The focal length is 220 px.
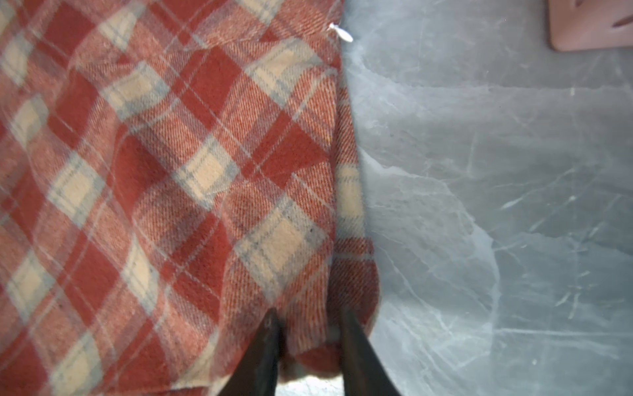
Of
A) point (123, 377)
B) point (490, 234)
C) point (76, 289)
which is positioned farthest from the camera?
point (76, 289)

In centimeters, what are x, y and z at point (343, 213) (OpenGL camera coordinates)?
(2.0, -1.2, -13.2)

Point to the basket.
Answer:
(589,27)

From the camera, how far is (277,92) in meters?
0.144

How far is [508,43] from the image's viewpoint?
5.24 inches

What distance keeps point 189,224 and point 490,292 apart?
183 mm

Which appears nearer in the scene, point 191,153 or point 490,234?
point 490,234

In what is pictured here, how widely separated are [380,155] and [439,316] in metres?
0.094

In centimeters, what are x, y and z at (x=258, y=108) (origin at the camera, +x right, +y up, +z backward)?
(-3.4, 5.2, -14.8)

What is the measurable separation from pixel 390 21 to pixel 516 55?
7.8 cm

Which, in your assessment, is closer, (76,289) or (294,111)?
(294,111)

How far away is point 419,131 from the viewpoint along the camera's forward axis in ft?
0.456

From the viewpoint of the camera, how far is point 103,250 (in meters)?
0.169

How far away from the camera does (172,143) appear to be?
0.161 metres

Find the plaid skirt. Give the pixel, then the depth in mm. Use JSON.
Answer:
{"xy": [188, 171], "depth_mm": 156}

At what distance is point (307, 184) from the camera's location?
0.431ft

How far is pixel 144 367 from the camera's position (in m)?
0.145

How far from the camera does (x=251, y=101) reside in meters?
0.149

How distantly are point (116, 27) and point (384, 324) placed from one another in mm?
291
